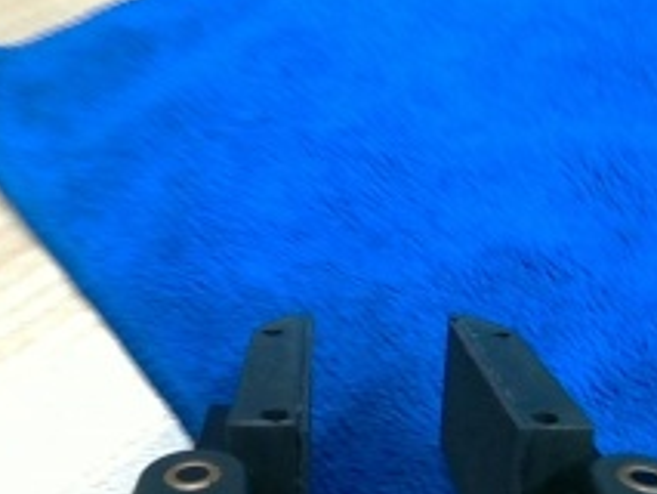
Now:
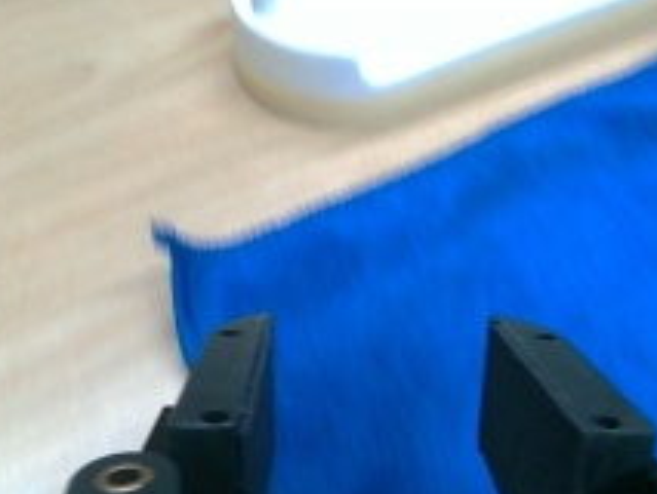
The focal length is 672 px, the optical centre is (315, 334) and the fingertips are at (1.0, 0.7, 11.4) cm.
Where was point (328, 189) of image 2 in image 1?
out of view
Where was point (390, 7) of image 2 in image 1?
out of view
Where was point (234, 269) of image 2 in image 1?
[22, 72]
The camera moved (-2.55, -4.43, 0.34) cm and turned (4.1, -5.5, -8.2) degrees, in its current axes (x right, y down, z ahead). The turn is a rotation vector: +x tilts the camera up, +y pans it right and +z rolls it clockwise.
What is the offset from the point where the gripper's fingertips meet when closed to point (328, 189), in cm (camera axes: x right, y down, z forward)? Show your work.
In image 1: out of view, so can't triangulate
Estimated depth ≈ 18.7 cm
Right of the camera = (x - centre x) · depth / focal length = (328 - 315) · 18.7 / 672 = 0.4 cm
Down from the camera = (y - centre y) · depth / focal length = (189 - 334) · 18.7 / 672 = -4.0 cm
From the fingertips = (right, down, depth) - fingertips = (0.4, -4.0, 18.7) - (1.0, 0.7, 11.4) = (-0.6, -4.7, 7.3) cm
Between the fingers? no
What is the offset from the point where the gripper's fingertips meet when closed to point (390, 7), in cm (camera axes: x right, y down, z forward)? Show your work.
In image 1: out of view, so can't triangulate
Estimated depth ≈ 21.8 cm
Right of the camera = (x - centre x) · depth / focal length = (390 - 315) · 21.8 / 672 = 2.4 cm
Down from the camera = (y - centre y) · depth / focal length = (7 - 334) · 21.8 / 672 = -10.6 cm
From the fingertips = (right, down, depth) - fingertips = (2.4, -10.6, 21.8) - (1.0, 0.7, 11.4) = (1.4, -11.3, 10.4) cm
Between the fingers? no
